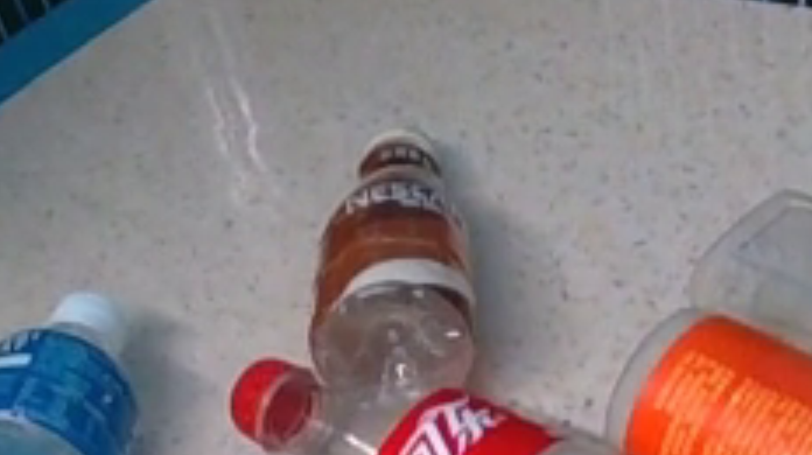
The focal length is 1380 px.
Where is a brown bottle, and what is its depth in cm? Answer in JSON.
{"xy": [390, 330], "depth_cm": 46.1}
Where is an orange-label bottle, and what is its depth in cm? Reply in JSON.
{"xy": [764, 428], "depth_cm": 37.7}
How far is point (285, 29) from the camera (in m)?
0.753
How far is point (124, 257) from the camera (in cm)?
62.6
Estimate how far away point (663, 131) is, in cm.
59.1
